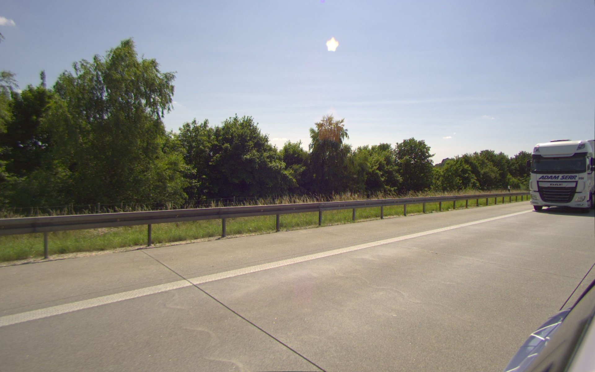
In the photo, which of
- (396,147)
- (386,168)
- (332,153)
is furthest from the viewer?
(396,147)

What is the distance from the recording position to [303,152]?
129 feet

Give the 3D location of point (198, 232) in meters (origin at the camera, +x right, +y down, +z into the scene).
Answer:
(-2.89, 1.45, 9.33)

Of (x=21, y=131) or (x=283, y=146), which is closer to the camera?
(x=21, y=131)

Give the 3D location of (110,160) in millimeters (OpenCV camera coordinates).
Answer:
(-11711, -1346, 19675)

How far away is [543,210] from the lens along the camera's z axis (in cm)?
1695

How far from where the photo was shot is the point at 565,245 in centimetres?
731

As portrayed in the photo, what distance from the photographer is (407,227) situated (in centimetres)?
1033

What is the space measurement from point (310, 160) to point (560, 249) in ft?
105

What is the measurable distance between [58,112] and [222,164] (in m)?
17.9

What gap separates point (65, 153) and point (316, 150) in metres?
26.7

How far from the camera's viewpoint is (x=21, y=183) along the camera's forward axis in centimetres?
1844

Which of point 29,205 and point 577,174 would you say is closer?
point 577,174

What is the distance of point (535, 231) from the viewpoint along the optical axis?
9.60 m

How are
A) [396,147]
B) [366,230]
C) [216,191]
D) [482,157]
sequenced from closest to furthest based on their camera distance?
[366,230] → [216,191] → [396,147] → [482,157]

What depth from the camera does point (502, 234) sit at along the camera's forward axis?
901 cm

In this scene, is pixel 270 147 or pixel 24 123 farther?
pixel 270 147

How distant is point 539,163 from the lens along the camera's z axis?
18301mm

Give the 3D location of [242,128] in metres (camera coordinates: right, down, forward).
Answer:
(-5.72, -5.79, 34.29)

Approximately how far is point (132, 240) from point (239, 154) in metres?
24.3

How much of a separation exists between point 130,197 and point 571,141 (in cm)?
2685

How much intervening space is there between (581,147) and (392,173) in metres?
35.8

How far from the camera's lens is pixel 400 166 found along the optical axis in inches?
2176
